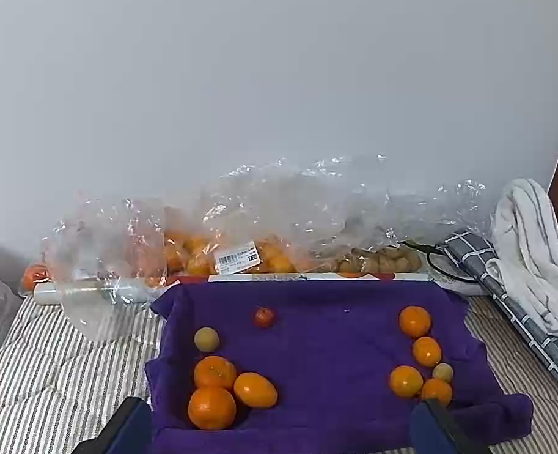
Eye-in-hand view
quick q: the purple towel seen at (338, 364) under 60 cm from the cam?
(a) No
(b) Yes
(b)
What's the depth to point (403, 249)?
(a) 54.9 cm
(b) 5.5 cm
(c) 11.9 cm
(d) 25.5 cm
(a)
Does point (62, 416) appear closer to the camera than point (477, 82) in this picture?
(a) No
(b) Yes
(b)
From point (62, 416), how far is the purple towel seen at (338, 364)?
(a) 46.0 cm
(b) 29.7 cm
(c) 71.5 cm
(b)
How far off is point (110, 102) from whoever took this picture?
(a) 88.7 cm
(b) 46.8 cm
(b)
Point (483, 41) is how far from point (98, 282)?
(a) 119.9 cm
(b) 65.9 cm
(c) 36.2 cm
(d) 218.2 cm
(b)
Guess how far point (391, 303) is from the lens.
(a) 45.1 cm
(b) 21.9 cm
(a)
